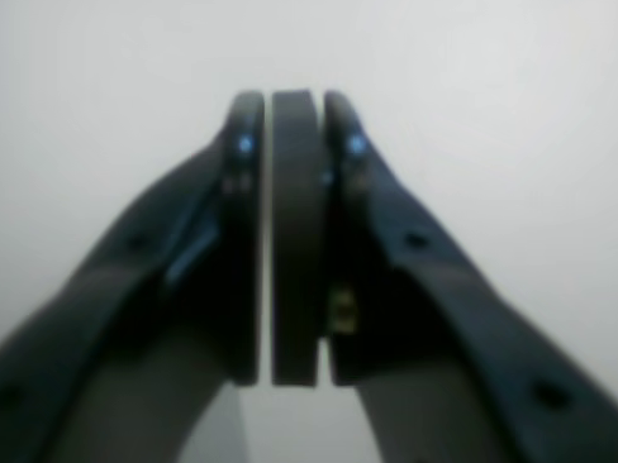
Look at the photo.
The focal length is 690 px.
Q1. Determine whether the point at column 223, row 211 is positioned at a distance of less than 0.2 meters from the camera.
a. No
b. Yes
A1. b

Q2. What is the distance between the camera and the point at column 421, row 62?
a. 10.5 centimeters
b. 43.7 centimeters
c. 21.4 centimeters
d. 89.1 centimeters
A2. c

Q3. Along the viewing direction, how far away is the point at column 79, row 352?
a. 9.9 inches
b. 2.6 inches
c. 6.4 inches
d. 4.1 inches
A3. b

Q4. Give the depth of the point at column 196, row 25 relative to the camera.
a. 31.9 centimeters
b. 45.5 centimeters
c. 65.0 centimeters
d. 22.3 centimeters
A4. d

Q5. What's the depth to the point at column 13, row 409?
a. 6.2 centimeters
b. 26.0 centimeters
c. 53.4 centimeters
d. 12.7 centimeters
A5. a

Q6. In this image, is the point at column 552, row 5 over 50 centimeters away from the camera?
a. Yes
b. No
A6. b

